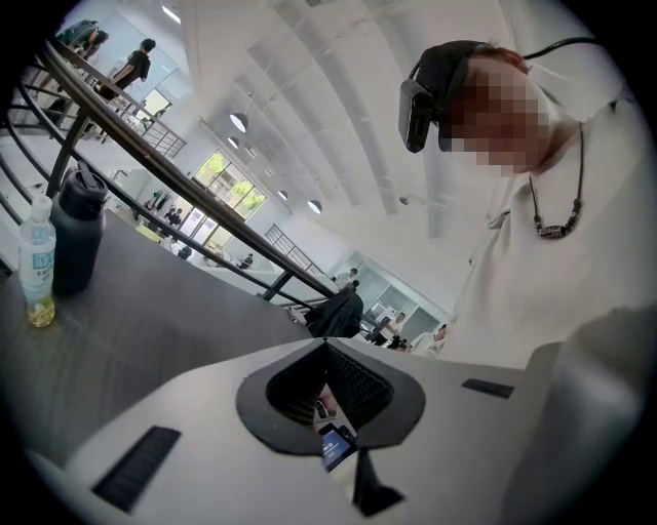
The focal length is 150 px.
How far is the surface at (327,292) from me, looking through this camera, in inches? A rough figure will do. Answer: 46 in
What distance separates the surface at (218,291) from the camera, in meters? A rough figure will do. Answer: 0.51 m
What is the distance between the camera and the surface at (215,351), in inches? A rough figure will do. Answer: 12 in
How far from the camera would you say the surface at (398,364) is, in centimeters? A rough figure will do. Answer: 7 cm
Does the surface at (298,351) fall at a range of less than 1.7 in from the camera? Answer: no
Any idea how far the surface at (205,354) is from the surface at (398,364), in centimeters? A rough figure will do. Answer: 44 cm
